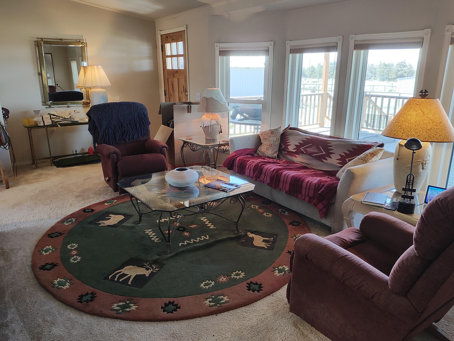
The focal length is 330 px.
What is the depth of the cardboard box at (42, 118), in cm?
503.5
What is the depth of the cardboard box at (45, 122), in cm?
503.0
